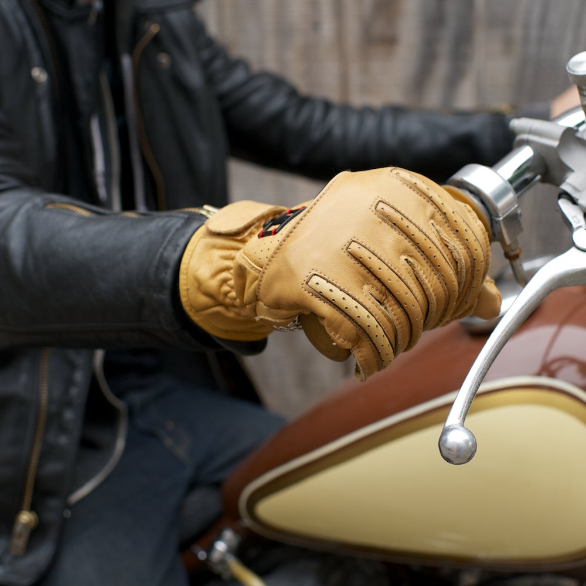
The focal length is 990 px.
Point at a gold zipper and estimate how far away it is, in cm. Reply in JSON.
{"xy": [25, 511], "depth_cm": 76.3}
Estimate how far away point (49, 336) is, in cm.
67.7
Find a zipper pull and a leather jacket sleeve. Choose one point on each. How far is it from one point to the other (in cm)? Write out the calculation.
Zipper pull: pixel (22, 531), depth: about 75.8 cm
Leather jacket sleeve: pixel (341, 128), depth: about 99.6 cm
Difference across the image: about 43.2 cm
Depth difference = 99.6 - 75.8 = 23.8 cm
Distance = sqrt(difference across the image^2 + depth difference^2) = sqrt(43.2^2 + 23.8^2) = 49.3 cm
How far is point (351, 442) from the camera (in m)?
0.656
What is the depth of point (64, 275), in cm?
65.5
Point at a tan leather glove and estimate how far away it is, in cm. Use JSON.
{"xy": [343, 266], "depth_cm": 53.2}
